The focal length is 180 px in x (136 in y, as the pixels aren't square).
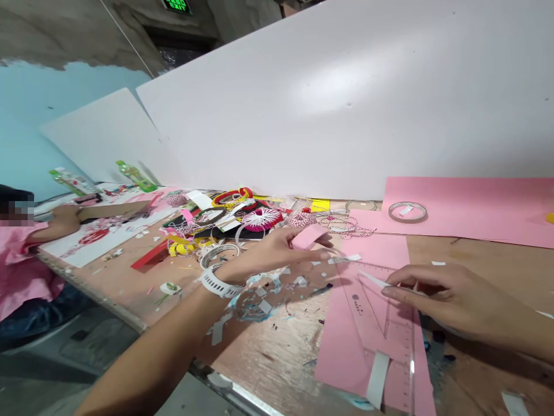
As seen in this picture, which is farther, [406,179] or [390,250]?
[406,179]

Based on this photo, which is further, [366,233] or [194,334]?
[366,233]

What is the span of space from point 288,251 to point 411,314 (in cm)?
21.1

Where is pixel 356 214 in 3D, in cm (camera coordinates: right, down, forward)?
(21.1, 2.3, 44.5)

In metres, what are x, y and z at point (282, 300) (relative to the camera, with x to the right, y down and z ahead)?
(0.012, 0.211, 0.314)

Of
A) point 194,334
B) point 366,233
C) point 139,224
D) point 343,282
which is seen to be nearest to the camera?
point 194,334

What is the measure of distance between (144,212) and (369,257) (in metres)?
0.873

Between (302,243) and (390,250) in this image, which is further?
(390,250)

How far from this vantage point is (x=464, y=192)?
346mm

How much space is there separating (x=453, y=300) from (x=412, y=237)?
218 mm

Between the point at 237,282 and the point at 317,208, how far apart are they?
0.335m

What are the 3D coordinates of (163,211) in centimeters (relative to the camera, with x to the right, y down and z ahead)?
(-43.6, 2.1, 79.2)

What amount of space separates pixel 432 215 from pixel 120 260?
2.705 feet

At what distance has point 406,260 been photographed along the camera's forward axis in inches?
11.93

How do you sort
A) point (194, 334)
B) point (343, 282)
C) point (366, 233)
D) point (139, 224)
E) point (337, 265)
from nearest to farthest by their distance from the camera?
point (194, 334) → point (343, 282) → point (337, 265) → point (366, 233) → point (139, 224)

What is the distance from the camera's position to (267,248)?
0.271m

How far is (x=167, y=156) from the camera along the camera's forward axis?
1.164 m

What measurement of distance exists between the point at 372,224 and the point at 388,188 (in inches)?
5.45

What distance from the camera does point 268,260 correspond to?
0.263m

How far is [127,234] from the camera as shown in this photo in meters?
0.698

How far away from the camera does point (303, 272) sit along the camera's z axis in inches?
13.74

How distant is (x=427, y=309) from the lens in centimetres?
16.9

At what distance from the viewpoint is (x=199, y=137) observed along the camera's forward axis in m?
1.043
